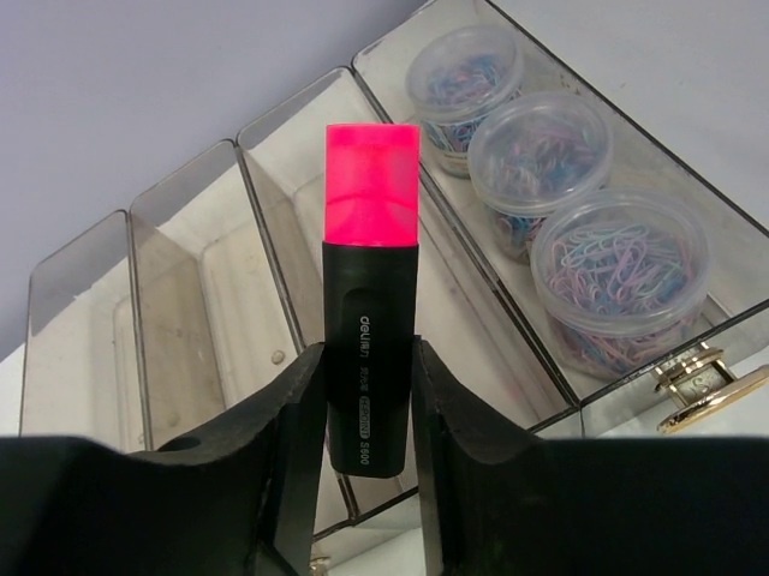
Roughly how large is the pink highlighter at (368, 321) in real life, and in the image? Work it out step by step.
Actual size ~ 10.0 cm
Endpoints: (367, 475), (371, 124)
Size in pixels = sqrt((371 - 367)**2 + (475 - 124)**2) = 351 px
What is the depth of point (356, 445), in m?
0.139
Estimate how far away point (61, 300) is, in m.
0.296
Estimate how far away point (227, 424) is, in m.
0.085
